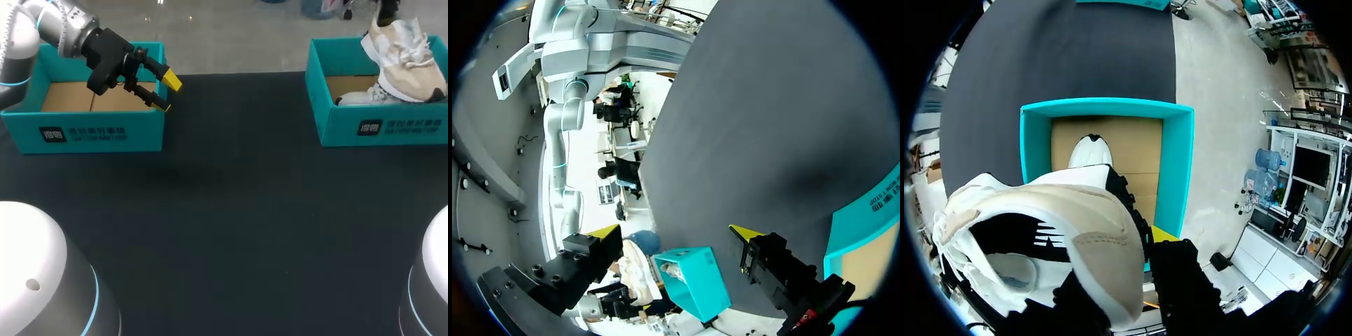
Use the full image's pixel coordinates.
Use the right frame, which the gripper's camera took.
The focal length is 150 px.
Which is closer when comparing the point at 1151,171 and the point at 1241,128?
the point at 1151,171

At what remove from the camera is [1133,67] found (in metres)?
0.312

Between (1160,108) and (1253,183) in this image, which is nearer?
(1160,108)

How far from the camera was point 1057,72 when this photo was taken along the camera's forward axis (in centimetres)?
26.6

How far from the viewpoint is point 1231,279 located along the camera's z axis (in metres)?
1.643

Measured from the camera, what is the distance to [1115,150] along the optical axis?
0.350m

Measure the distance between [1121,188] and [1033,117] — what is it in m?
0.217

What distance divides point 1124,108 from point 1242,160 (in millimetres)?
1861

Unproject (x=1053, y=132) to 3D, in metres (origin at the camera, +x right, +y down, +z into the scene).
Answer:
(-0.201, -0.097, 0.301)

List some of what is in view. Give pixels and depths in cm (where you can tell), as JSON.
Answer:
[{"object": "shoebox", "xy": [1177, 169], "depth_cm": 30.0}, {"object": "shoe", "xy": [1054, 231]}]

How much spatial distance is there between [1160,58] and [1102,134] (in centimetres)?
27.1

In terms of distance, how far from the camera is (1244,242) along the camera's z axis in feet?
6.225

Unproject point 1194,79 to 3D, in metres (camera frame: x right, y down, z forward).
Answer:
(0.539, -0.891, 1.131)

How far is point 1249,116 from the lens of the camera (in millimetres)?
1411

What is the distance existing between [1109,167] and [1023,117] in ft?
0.591

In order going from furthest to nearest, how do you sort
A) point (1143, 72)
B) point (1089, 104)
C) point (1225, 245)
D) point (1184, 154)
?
point (1225, 245) > point (1143, 72) > point (1184, 154) > point (1089, 104)

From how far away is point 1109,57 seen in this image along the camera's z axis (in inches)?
11.40

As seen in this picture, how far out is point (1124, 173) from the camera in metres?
0.370
